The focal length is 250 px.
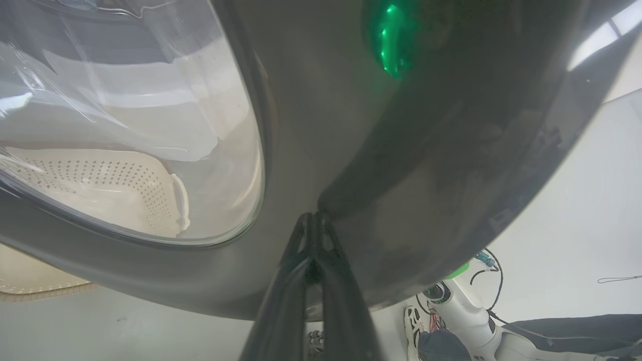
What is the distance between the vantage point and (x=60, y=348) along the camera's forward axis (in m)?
0.389

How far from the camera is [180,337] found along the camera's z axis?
0.533 metres

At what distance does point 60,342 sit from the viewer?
15.45 inches

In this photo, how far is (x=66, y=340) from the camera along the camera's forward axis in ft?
1.309

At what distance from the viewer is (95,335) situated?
16.99 inches
